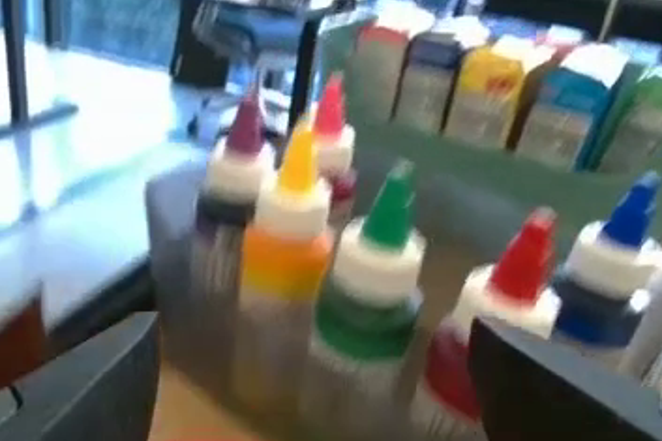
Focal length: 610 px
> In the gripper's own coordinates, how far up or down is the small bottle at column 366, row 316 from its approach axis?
down by 0.035 meters
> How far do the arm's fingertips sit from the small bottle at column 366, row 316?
0.089 meters
